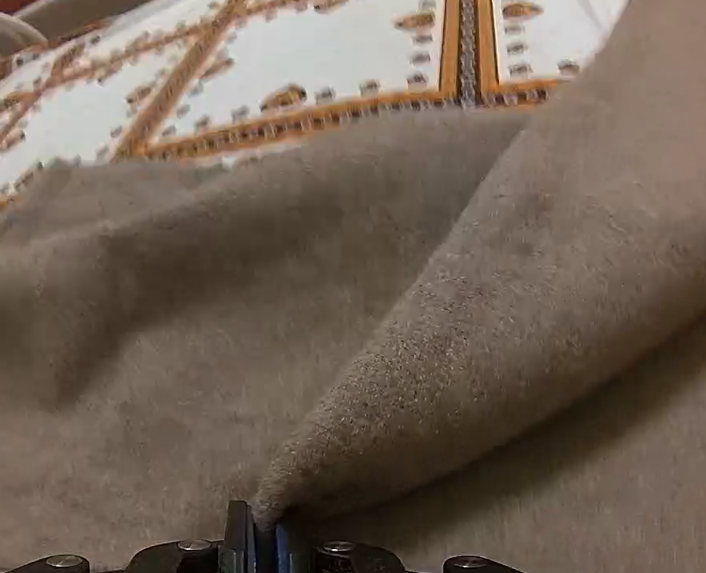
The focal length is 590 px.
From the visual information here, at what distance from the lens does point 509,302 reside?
0.15 metres

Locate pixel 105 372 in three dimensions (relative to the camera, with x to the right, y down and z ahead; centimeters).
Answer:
(-8.6, 2.9, 19.3)

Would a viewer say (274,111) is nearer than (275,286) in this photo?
No

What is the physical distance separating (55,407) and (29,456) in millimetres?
22

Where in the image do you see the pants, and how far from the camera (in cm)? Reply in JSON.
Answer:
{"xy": [118, 318], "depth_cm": 20.5}

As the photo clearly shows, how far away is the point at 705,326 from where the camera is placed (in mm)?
163

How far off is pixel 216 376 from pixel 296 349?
2.6 centimetres

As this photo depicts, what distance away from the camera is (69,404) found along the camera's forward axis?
0.622ft

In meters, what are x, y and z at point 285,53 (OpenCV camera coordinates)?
(-0.039, -0.153, 0.369)

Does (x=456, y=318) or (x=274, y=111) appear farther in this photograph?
(x=274, y=111)

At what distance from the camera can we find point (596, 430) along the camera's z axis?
0.14m

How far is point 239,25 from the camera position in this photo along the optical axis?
0.43m

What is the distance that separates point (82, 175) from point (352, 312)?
0.661 feet

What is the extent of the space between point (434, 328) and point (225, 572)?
2.85 inches

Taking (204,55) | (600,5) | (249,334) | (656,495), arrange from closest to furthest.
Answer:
(656,495), (249,334), (600,5), (204,55)

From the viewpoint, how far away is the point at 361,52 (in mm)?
339

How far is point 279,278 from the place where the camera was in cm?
18.9

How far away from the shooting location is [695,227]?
152 mm
